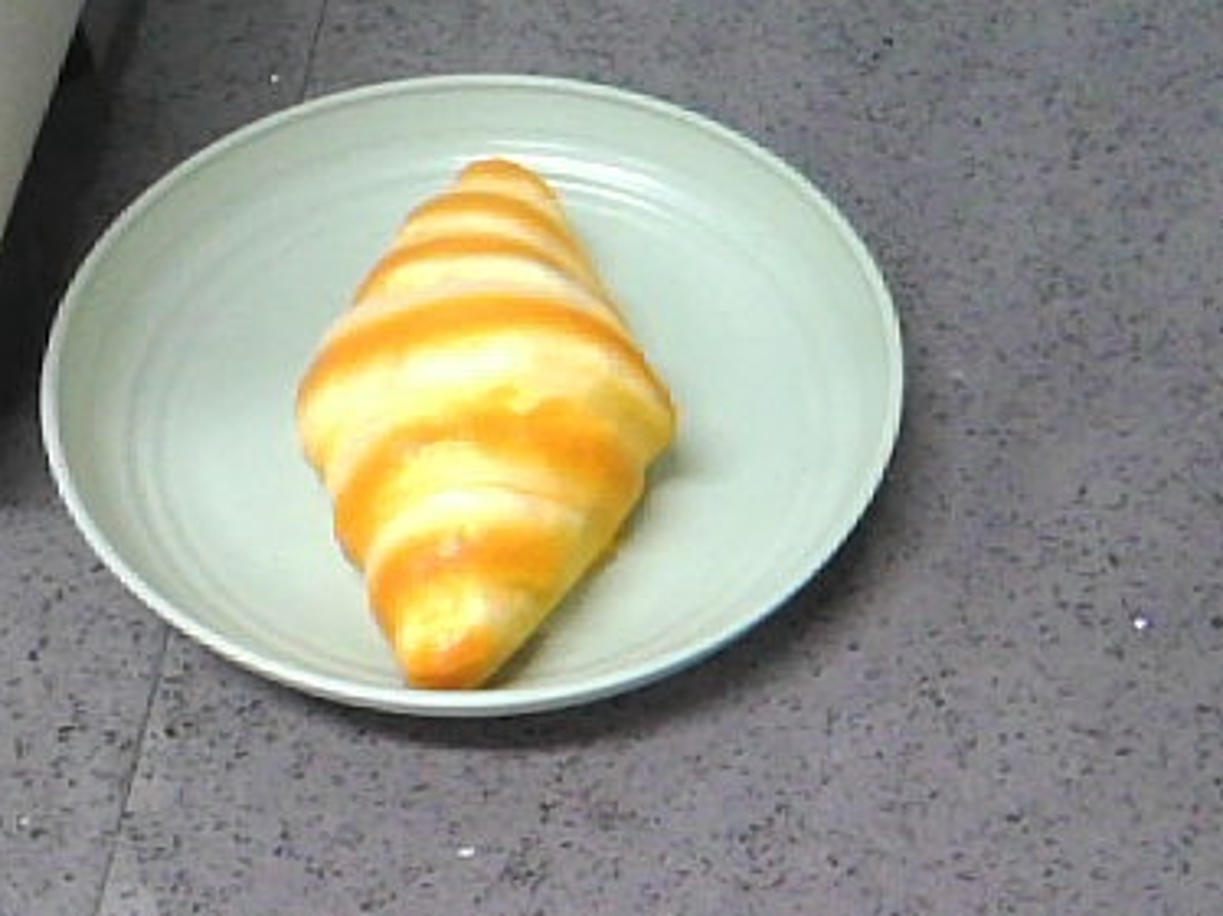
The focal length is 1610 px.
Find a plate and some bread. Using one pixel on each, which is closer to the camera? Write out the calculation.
Plate: at (201, 305), depth ~ 40.1 cm
Bread: at (482, 404), depth ~ 33.4 cm
Compare the depths: 33.4 < 40.1
Closer to the camera: bread
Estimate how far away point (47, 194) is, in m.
0.44
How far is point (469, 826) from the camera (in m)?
0.34
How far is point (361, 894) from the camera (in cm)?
32.7
